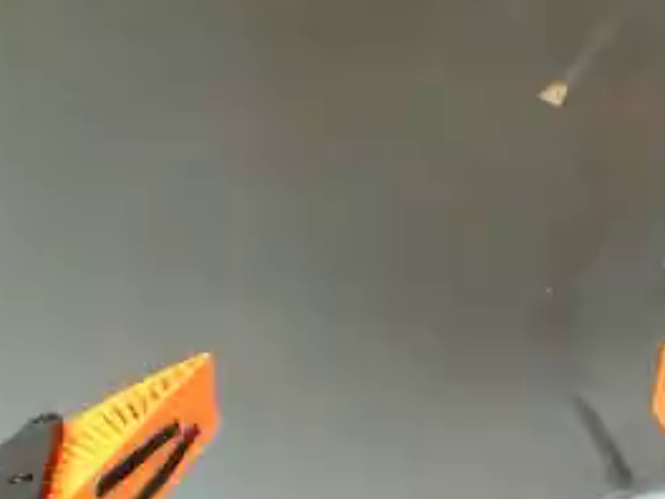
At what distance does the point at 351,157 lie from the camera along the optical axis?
7.11 inches

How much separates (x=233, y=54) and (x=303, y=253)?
0.238ft

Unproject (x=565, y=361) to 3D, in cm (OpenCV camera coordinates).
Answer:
(9.1, 4.4, 22.6)

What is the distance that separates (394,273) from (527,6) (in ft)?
0.332

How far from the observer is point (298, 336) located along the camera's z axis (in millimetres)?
243

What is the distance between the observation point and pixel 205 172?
19.5 centimetres

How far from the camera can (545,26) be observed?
14.2 cm

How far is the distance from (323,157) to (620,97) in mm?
87

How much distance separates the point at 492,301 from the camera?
21.0 centimetres

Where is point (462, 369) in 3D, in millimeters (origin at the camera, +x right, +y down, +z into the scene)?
(53, 49, 240)

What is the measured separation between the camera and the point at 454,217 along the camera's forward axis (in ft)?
0.619

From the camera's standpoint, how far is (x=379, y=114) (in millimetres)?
169

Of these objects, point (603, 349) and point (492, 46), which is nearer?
point (492, 46)

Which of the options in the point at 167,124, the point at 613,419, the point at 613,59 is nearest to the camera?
the point at 613,59

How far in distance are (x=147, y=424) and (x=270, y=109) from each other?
8.9 centimetres

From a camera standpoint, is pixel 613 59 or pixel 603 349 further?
pixel 603 349

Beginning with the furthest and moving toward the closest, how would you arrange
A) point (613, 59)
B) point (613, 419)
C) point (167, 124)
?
1. point (613, 419)
2. point (167, 124)
3. point (613, 59)

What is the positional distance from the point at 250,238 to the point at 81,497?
0.317 ft

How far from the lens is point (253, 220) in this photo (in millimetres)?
205

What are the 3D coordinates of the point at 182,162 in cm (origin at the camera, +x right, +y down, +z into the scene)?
(-4.5, -2.7, 19.4)

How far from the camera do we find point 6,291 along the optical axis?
255mm

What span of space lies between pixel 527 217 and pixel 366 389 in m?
0.114
